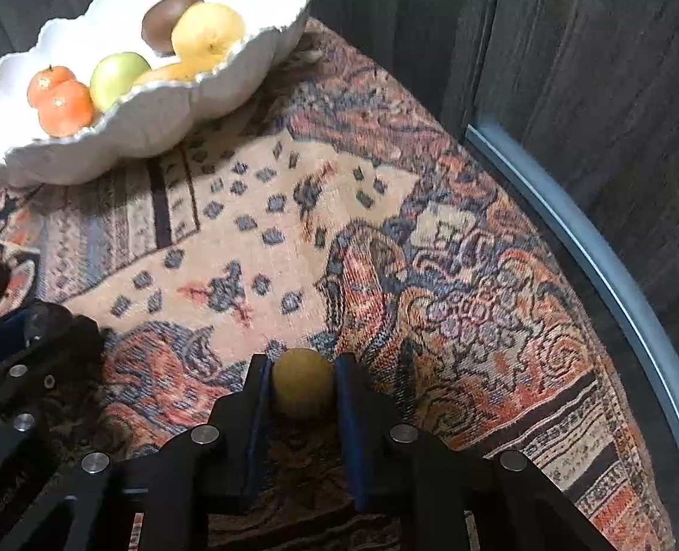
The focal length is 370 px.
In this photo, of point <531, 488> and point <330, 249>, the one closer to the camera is point <531, 488>.
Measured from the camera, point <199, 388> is 12.7 centimetres away.
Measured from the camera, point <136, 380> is 12.7 centimetres away.
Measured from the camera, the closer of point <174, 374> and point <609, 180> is point <174, 374>.
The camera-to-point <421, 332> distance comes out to 13.7 centimetres.
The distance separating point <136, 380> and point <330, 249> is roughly 9.5 centimetres.
